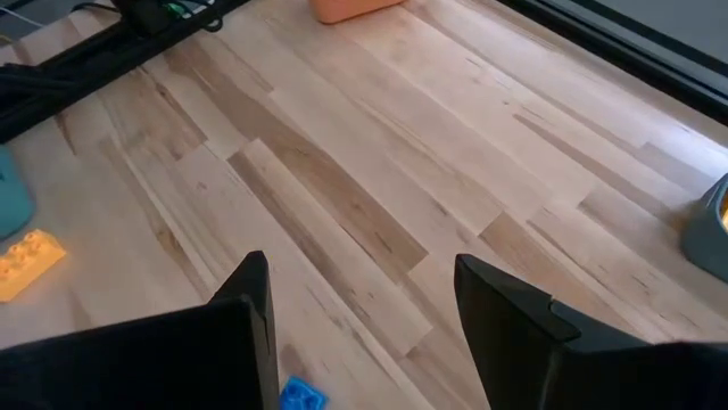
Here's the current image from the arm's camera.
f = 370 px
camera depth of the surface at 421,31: 48 cm
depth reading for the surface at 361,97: 44 cm
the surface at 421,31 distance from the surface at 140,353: 51 cm
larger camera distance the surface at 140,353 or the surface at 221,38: the surface at 221,38
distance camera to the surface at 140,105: 46 cm
